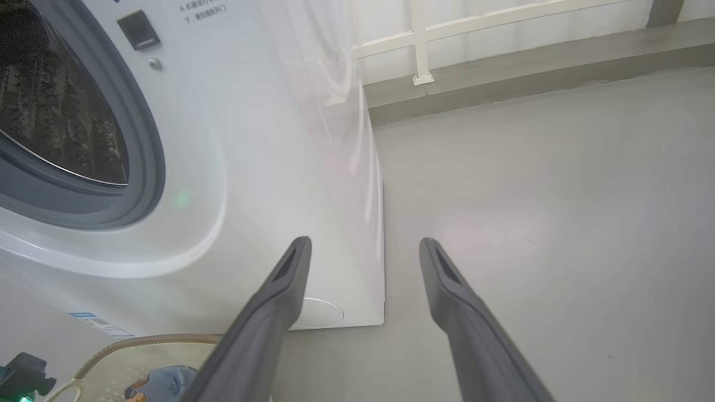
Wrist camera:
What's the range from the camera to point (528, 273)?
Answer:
427 mm.
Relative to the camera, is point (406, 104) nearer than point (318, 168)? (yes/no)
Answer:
No.
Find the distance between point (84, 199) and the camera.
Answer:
320 mm.
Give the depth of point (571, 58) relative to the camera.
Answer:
728 mm.
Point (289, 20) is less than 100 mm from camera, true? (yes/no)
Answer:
No.
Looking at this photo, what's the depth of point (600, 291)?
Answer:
379 mm.
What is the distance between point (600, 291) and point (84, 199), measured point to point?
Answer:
701 mm.
